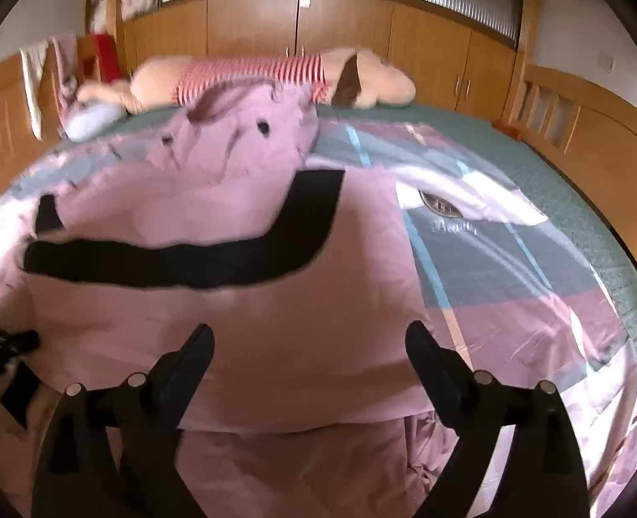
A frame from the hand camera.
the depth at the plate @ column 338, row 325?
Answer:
I don't see any plate in this image.
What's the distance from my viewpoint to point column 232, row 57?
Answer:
Depth: 77.4 centimetres.
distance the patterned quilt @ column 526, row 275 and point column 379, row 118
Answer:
Close to 56.5 centimetres.
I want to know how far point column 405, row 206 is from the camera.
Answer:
The camera is 31.6 centimetres from point column 405, row 206.
